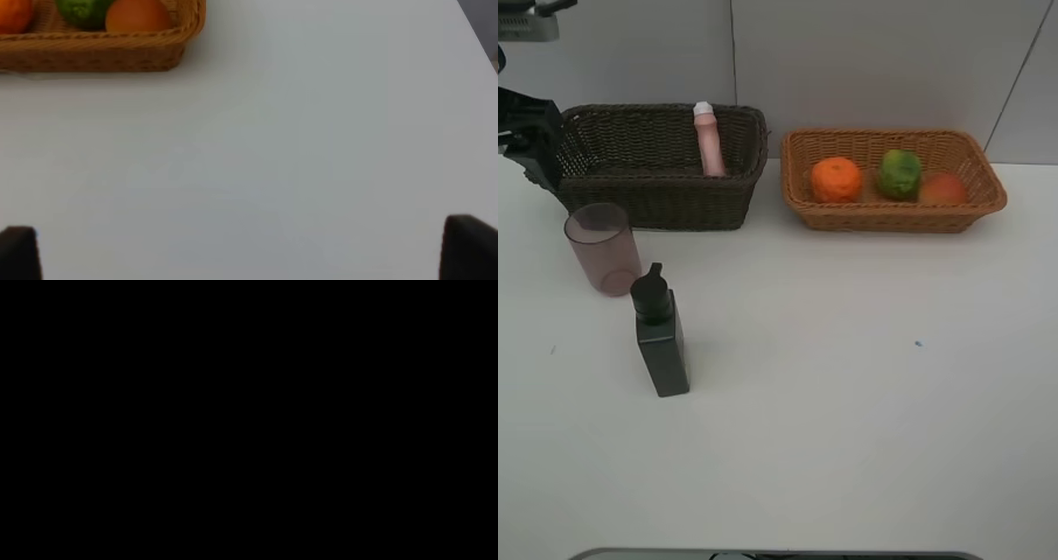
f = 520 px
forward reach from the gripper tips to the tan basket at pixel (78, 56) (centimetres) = 40.5
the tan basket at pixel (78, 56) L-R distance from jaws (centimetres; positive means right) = -14.7
